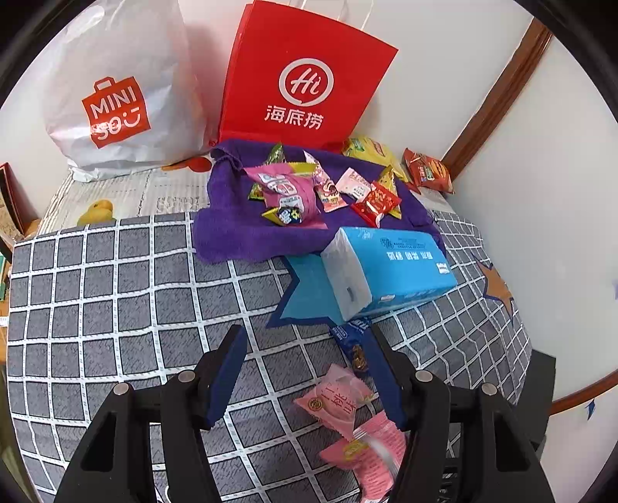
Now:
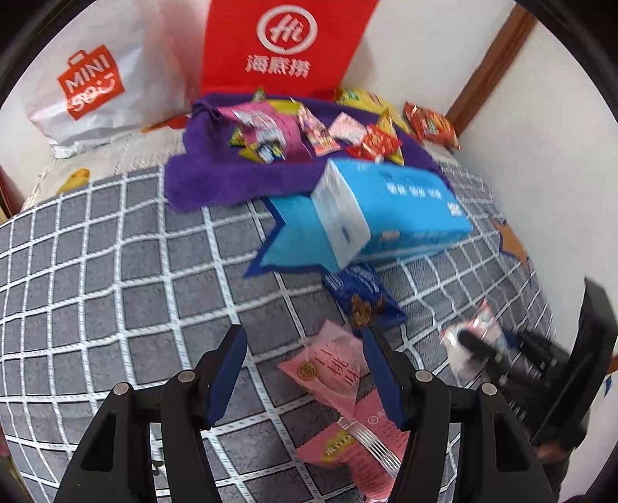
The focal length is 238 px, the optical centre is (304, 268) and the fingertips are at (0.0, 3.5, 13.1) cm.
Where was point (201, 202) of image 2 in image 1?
[226, 256]
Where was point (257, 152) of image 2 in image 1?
[278, 214]
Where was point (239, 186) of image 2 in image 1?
[262, 247]
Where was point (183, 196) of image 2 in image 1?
[210, 248]
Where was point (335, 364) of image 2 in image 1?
[337, 398]
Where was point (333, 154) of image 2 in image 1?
[339, 211]
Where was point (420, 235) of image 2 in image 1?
[412, 294]
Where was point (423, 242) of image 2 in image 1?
[413, 298]
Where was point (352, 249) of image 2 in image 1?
[355, 307]
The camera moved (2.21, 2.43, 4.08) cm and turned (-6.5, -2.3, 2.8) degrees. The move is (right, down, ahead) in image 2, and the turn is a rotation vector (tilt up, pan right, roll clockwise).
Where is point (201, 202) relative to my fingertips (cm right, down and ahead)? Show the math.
Same point in image 1: (226, 256)
Lens distortion: too large to triangulate
Depth by eye ≈ 19.3 cm
Right of the camera ≈ -9.3 cm
Down from the camera ≈ -5.9 cm
Offset = (right, down, depth) - fingertips = (-9.3, -5.9, 19.3) - (0.0, 3.5, 13.1) = (-9.3, -9.4, 6.2) cm
Between the fingers? no
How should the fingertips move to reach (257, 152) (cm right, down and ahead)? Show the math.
Same point in image 1: (278, 214)
Lens distortion: too large to triangulate
Depth by eye ≈ 20.0 cm
Right of the camera ≈ -4.3 cm
Down from the camera ≈ -10.9 cm
Offset = (right, down, depth) - fingertips = (-4.3, -10.9, 20.0) - (0.0, 3.5, 13.1) = (-4.3, -14.4, 6.9) cm
Between the fingers? no
